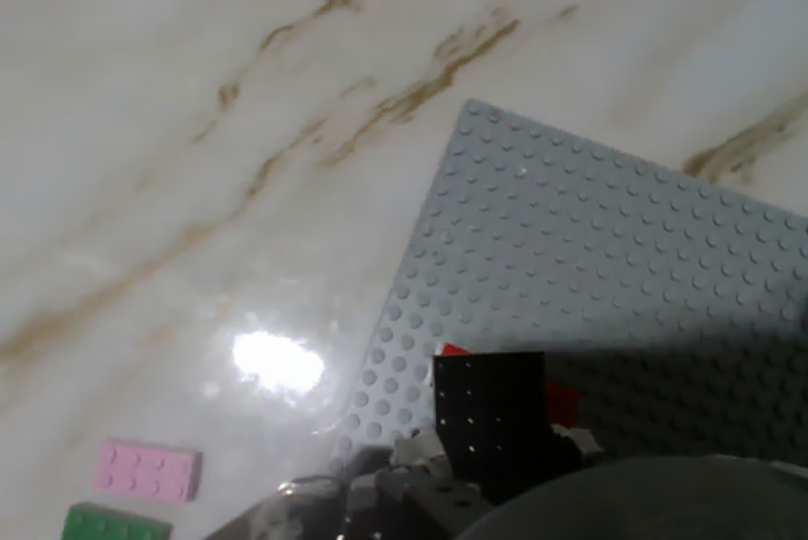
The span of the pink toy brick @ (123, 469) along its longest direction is 3.4cm.
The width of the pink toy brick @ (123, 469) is 1.6cm.
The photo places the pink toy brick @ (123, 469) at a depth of 24.1cm.
